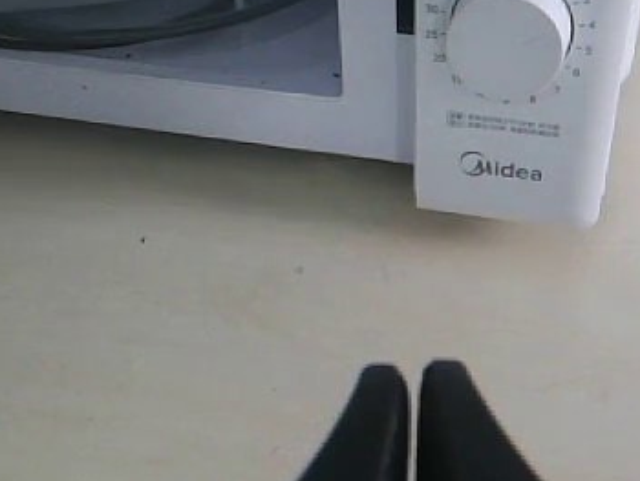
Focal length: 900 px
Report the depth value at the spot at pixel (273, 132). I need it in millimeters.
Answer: around 443mm
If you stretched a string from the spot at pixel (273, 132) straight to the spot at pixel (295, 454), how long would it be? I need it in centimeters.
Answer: around 17cm
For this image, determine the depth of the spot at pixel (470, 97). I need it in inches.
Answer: around 14in
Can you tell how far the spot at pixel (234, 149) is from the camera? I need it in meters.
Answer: around 0.48m
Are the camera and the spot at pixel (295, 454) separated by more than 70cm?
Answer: no
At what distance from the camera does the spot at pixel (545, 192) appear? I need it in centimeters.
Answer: around 38cm
